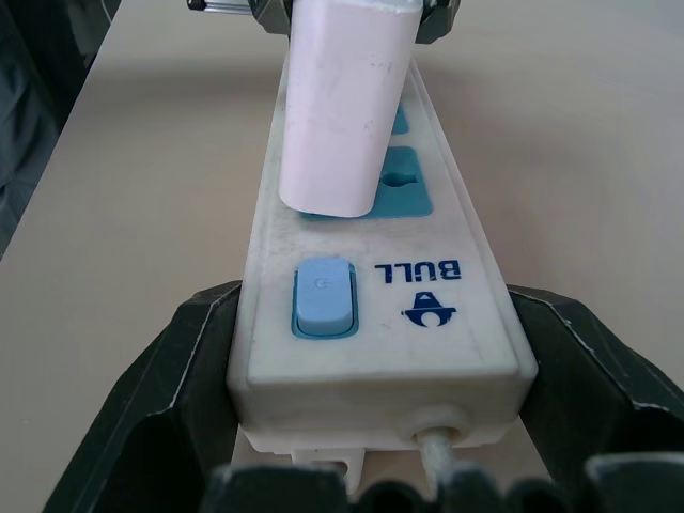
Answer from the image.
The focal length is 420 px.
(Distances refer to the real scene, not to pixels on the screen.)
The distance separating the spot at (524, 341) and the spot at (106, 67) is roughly 0.284 m.
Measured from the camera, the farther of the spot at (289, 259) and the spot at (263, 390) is the spot at (289, 259).
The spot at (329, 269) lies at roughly 0.085 m from the camera.
